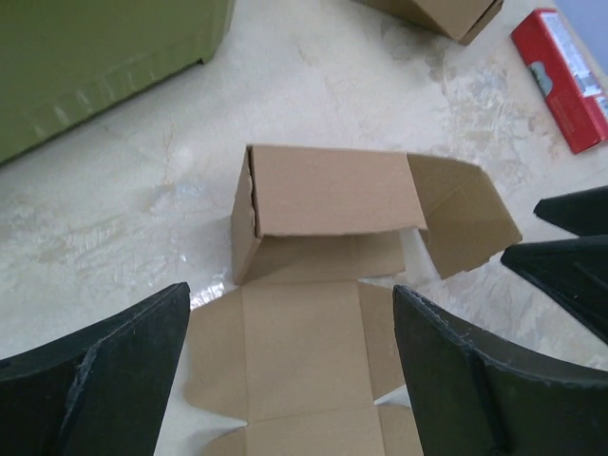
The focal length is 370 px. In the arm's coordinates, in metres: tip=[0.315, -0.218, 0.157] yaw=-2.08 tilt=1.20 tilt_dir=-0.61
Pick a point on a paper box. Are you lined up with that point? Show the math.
Paper box: pixel (459, 19)
Spot straight below the gripper: (247, 326)
Error right in the picture ≈ 0.174 m
Error up in the picture ≈ 0.278 m
Picture right, in the arm's axes = (cos(yaw), sin(yaw)) = (cos(-2.08), sin(-2.08)) = (-0.487, -0.873)
Picture up, in the arm's axes = (-sin(yaw), cos(yaw)) = (0.873, -0.487)
Move = error right × picture right + error up × picture up = 0.174 × (-0.487, -0.873) + 0.278 × (0.873, -0.487) = (0.158, -0.287) m
Target = tip + move = (0.315, -0.218) + (0.158, -0.287) = (0.473, -0.505) m
Distance to move = √(0.158² + (-0.287)²) = 0.328 m
Lined up (within 0.02 m)? 0.328 ≥ 0.02, so no
